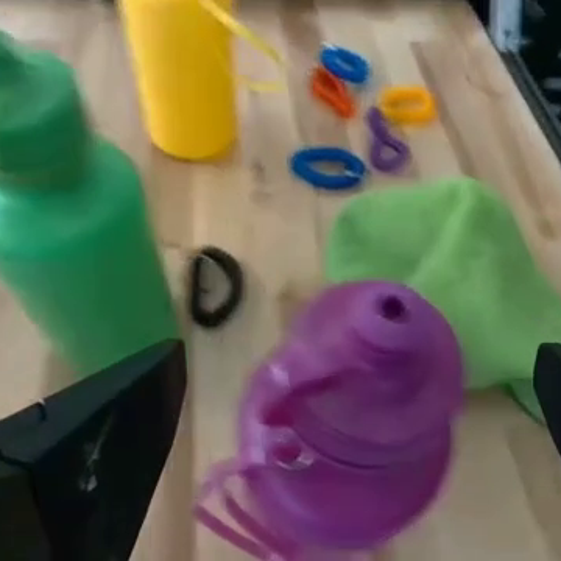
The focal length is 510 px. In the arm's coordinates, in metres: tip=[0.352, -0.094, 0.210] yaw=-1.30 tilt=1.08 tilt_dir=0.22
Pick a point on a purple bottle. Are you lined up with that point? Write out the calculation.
Purple bottle: pixel (359, 413)
Spot straight below the gripper: (361, 379)
Offset right in the image ≈ 0.001 m
Offset up in the image ≈ -0.003 m
Image right, in the arm's axes = (cos(yaw), sin(yaw)) = (cos(-1.30), sin(-1.30)) = (0.267, -0.964)
Image up, in the arm's axes = (-sin(yaw), cos(yaw)) = (0.964, 0.267)
Move = offset right * image right + offset up * image up = 0.001 * (0.267, -0.964) + (-0.003) * (0.964, 0.267) = (-0.003, -0.002) m
Target = tip + move = (0.352, -0.094) + (-0.003, -0.002) = (0.349, -0.096) m
Length of the move = sqrt((-0.003)^2 + (-0.002)^2) = 0.004 m
Lined up (within 0.02 m)? 0.004 < 0.02, so yes
